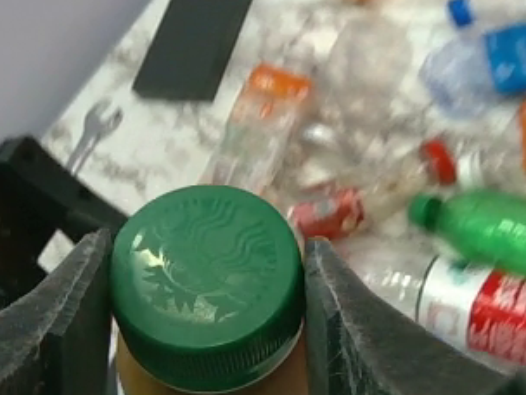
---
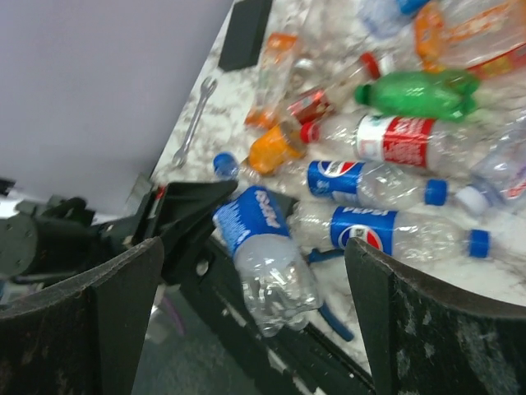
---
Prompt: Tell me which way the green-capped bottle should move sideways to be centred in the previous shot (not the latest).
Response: left

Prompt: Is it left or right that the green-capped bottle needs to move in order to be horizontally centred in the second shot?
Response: left

